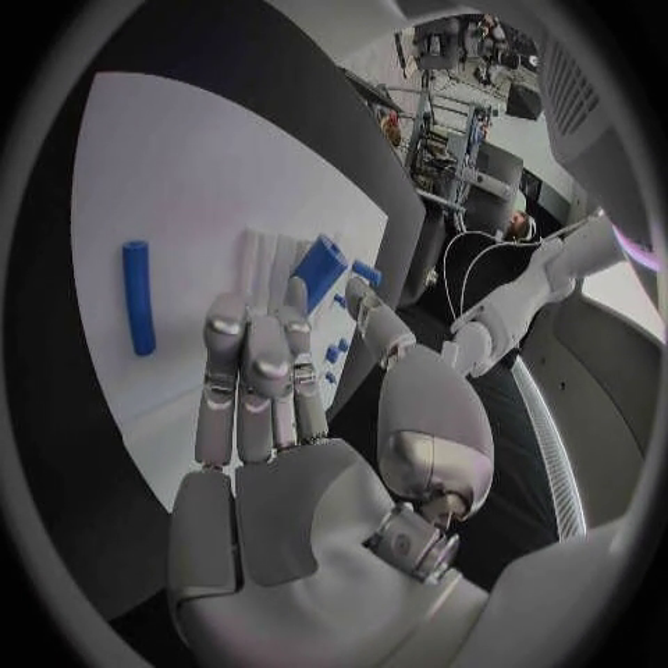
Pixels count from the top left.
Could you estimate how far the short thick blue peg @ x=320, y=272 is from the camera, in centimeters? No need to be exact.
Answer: 15 cm
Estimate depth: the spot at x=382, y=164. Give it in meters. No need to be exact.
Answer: 0.23 m
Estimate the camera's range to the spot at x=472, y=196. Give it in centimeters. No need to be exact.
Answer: 89 cm
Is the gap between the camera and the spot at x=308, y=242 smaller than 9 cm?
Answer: no
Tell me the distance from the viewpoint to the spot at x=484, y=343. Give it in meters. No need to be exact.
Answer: 0.28 m
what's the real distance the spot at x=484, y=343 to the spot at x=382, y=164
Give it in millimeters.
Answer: 310 mm
